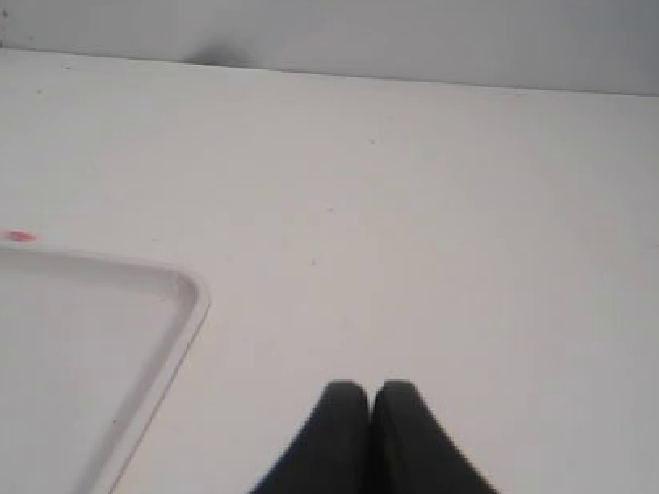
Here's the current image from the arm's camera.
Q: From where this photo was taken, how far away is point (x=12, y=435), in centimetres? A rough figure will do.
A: 35
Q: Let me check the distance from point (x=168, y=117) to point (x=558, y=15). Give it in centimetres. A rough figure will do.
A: 33
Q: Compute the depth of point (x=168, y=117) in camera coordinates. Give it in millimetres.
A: 626
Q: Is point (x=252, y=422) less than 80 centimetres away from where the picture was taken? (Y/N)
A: Y
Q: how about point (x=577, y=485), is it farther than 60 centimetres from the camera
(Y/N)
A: N
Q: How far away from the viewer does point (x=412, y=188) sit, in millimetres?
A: 548
